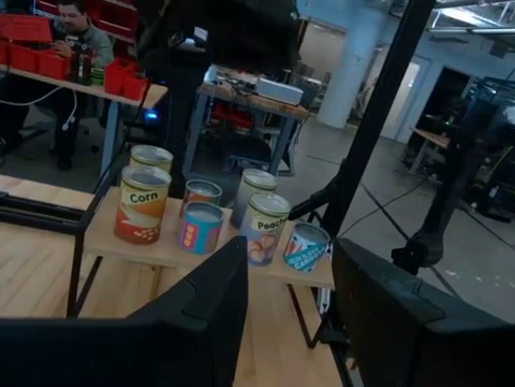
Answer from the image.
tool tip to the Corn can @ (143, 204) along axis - 0.350 m.
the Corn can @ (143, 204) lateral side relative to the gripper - Left.
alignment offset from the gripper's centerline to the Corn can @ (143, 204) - Left by 0.180 m / down by 0.119 m.
